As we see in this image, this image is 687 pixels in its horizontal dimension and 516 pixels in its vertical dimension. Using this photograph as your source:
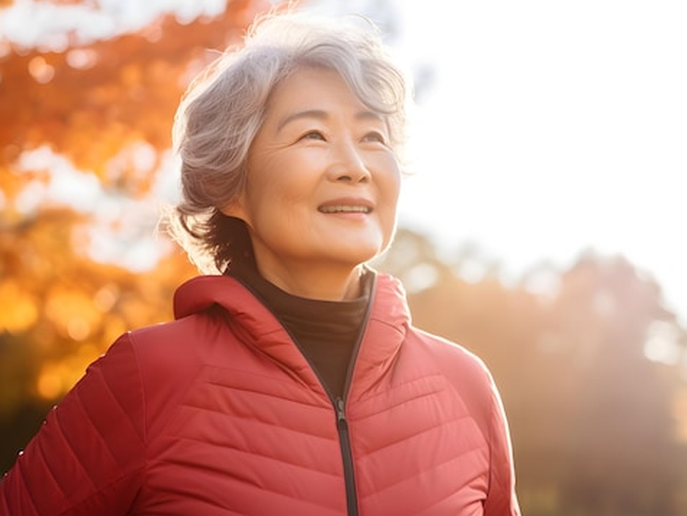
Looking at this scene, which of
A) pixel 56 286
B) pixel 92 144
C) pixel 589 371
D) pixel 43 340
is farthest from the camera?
pixel 589 371

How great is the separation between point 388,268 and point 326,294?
35027 millimetres

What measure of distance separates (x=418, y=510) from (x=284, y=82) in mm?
880

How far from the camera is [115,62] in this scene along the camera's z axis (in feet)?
22.8

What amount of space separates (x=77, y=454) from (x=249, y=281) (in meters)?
0.49

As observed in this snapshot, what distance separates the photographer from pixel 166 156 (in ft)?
25.0

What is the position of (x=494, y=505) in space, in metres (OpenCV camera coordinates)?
(0.31, 0.50, 2.31)

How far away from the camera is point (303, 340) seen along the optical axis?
7.26ft

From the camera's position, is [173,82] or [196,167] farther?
[173,82]

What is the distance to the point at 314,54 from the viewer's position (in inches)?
90.3

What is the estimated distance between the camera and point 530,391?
3881cm

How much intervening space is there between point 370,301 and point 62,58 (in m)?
5.19

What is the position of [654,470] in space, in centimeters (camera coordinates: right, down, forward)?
(1175, 803, 4334)

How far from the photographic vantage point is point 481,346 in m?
38.0

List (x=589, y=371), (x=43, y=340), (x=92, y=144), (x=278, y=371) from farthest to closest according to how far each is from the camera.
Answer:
(x=589, y=371) → (x=43, y=340) → (x=92, y=144) → (x=278, y=371)

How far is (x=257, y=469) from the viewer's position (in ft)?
6.66

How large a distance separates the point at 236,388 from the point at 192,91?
76 cm

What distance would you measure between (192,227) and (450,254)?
3955 centimetres

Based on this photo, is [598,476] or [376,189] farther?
[598,476]

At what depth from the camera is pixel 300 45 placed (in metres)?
2.32

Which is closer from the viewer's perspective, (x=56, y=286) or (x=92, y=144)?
(x=92, y=144)

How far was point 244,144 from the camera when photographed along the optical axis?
227cm

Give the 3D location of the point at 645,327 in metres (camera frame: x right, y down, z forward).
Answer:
(11.16, 2.58, 42.27)
